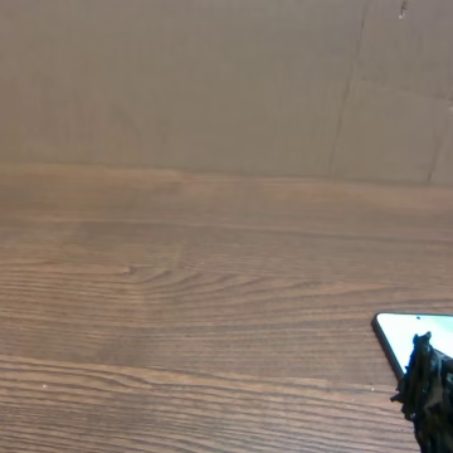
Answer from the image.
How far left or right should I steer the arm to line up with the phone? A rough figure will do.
right by 18 cm
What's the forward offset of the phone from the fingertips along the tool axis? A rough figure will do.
19 cm
